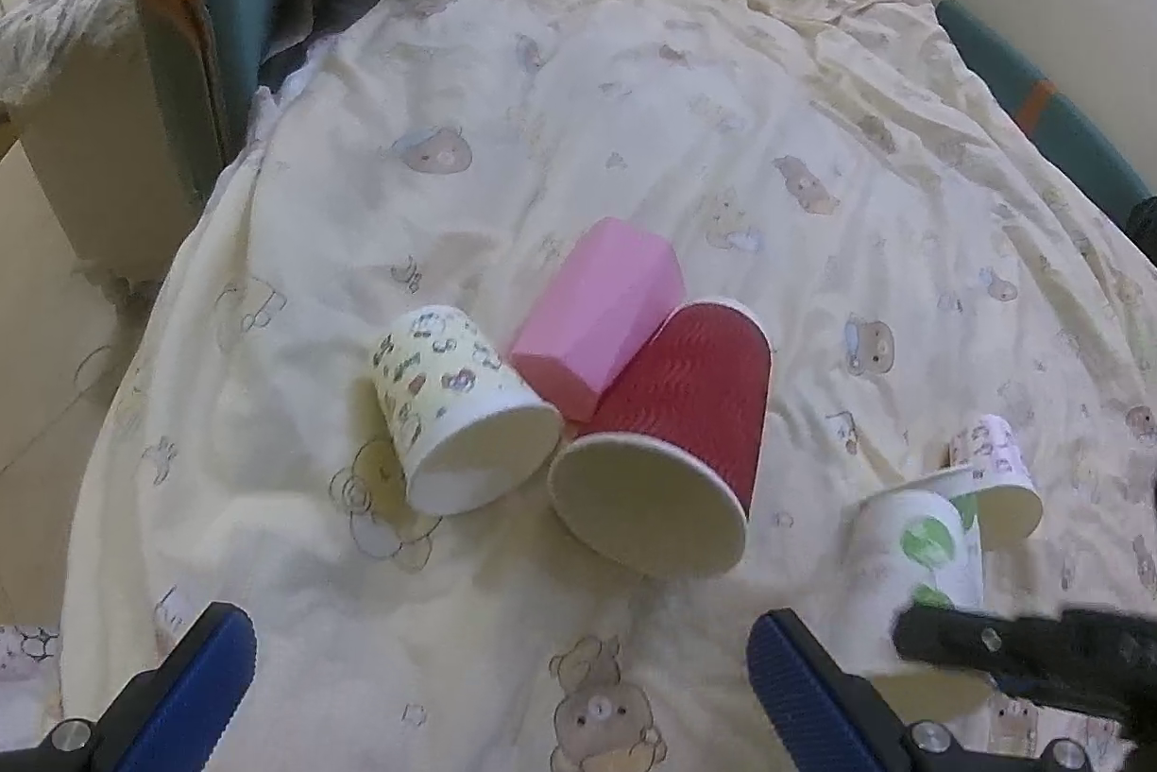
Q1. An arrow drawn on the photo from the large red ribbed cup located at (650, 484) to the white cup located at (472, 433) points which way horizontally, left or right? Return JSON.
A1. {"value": "left"}

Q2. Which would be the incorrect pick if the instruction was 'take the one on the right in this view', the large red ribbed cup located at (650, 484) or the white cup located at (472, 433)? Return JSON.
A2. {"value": "the white cup"}

